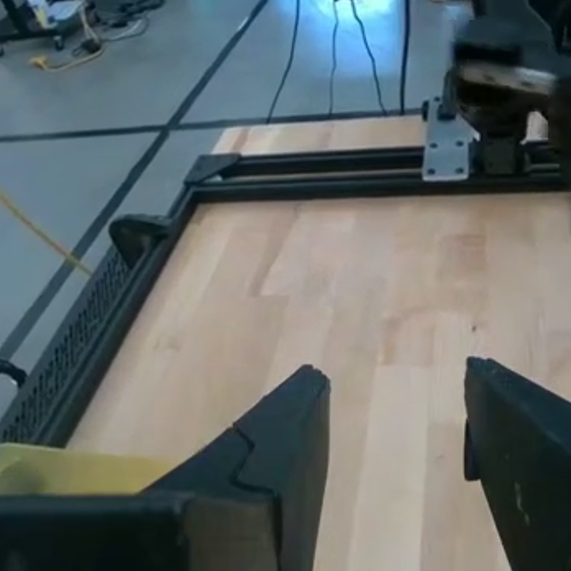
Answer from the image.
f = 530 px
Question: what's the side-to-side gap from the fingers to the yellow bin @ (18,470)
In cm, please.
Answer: left by 24.3

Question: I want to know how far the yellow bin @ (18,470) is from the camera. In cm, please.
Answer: 37.8

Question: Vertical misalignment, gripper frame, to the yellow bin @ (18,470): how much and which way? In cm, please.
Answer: down by 20.1

